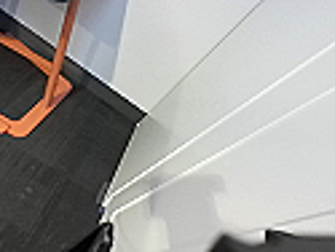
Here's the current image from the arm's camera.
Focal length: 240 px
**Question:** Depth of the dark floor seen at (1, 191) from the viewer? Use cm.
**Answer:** roughly 77.5cm

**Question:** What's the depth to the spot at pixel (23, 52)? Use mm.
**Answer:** roughly 1162mm

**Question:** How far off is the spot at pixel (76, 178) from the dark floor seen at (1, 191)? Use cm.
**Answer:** roughly 28.4cm

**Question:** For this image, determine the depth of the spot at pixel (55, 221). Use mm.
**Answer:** roughly 840mm

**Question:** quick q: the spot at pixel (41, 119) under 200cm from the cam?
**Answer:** yes

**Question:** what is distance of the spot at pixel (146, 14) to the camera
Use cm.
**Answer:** roughly 102.3cm

